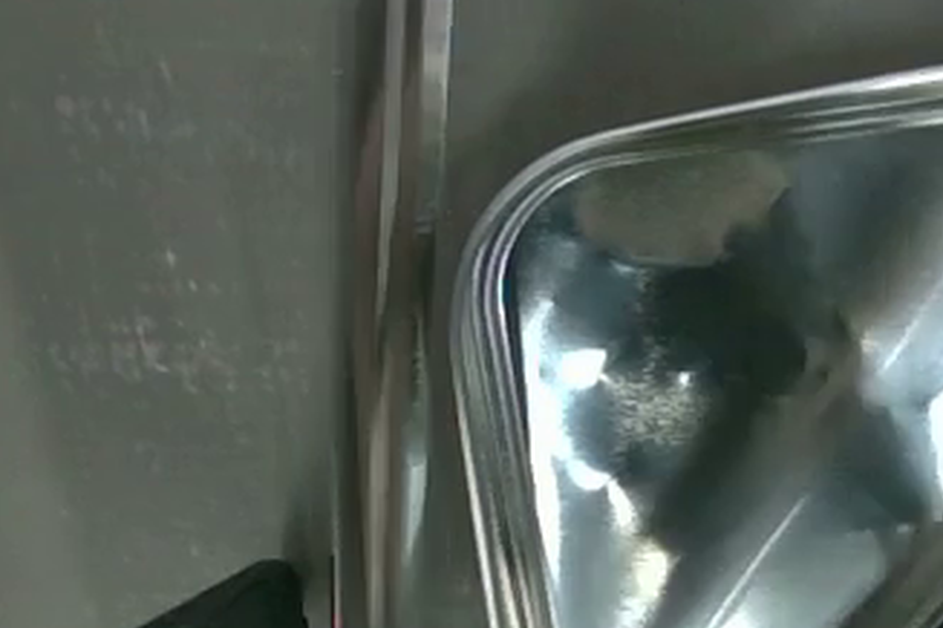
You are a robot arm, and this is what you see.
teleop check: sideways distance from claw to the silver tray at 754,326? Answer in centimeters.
Right 1.8 cm.

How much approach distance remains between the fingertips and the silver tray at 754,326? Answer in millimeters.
About 18 mm.

